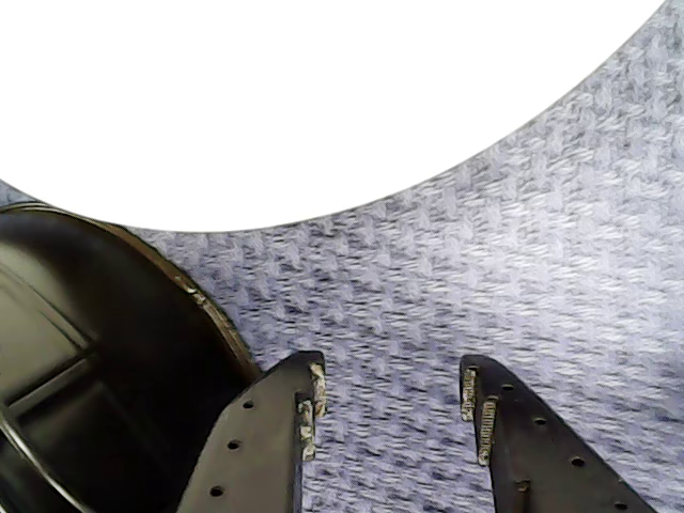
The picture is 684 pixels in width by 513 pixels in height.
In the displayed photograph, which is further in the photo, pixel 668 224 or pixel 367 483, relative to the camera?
pixel 367 483

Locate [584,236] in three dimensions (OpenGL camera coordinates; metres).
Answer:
(0.047, 0.004, -0.132)

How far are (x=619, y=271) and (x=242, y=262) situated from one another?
0.105 meters

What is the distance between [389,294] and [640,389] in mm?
73

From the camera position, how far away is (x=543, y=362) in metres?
0.145

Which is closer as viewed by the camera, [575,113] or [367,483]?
[575,113]

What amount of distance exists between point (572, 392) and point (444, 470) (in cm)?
4.8

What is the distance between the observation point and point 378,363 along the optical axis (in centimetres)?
16.2

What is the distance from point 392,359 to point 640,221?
77mm

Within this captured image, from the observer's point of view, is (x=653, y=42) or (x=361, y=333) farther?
(x=361, y=333)

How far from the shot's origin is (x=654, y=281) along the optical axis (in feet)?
0.421

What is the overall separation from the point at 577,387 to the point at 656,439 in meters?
0.031

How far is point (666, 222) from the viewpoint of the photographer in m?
0.123

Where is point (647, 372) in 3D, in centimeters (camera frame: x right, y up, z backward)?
(6.8, -3.1, -13.5)

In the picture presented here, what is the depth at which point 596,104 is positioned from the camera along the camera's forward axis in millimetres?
123

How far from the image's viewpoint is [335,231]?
6.10 inches

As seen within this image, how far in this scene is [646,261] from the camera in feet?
0.420

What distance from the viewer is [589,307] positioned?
0.446 ft

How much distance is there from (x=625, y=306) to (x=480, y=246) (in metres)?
0.040

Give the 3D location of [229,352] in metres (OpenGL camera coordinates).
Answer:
(-0.048, -0.030, -0.174)

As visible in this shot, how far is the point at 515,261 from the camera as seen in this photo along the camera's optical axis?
0.139 meters
